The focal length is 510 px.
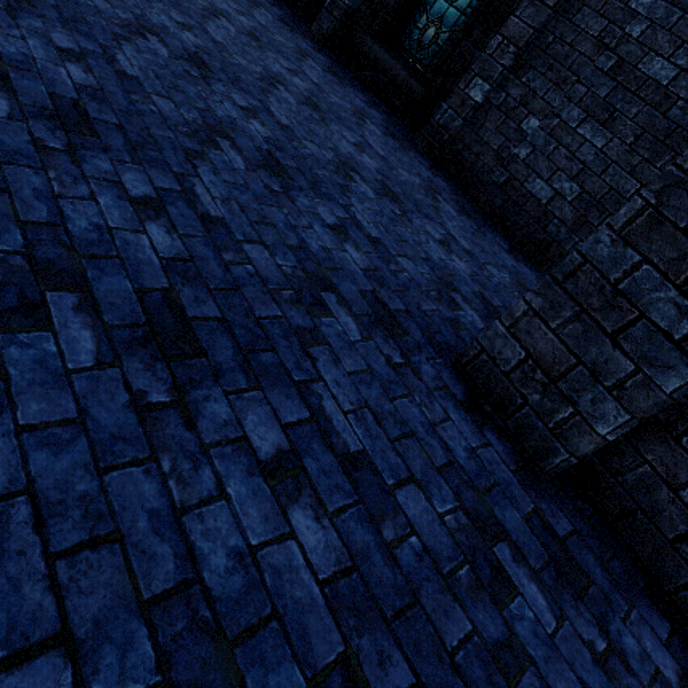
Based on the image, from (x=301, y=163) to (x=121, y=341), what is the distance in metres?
2.71

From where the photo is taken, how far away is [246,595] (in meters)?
1.58

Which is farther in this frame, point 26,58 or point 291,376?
point 26,58

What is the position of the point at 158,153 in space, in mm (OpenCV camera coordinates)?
(-1110, -1136, 2865)

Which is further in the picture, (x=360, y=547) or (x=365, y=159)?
(x=365, y=159)

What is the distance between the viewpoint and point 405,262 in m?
3.96

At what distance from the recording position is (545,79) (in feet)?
19.4

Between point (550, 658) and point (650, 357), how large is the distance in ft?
4.58

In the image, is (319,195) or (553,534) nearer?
(553,534)

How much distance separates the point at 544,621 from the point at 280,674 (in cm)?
128

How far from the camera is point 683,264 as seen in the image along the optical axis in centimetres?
251

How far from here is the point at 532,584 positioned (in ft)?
7.94

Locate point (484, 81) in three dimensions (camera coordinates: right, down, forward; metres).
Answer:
(1.72, -3.28, 6.29)

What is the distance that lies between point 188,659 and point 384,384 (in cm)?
159

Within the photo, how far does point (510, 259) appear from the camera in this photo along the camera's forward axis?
572 centimetres

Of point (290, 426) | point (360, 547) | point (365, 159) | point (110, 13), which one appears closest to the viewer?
point (360, 547)

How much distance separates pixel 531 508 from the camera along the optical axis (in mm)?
2791

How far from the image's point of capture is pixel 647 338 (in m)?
2.64

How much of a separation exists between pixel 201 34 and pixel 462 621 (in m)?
5.33

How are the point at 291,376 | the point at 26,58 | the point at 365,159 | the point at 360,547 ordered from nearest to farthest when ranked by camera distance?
the point at 360,547 → the point at 291,376 → the point at 26,58 → the point at 365,159

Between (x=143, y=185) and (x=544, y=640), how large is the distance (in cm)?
273

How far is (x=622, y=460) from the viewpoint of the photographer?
304 cm

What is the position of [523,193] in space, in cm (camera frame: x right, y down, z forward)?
(210, -182, 621)
